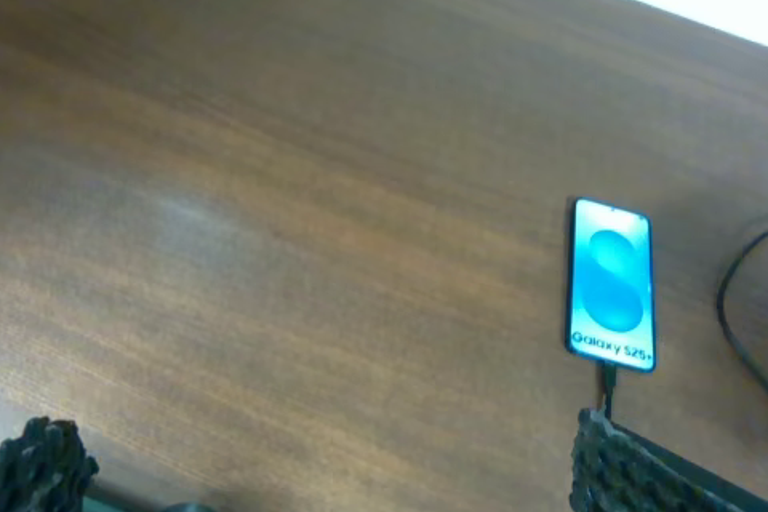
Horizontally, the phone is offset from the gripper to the right.
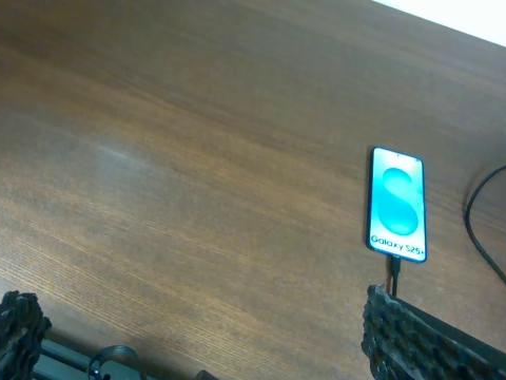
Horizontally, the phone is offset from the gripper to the right.
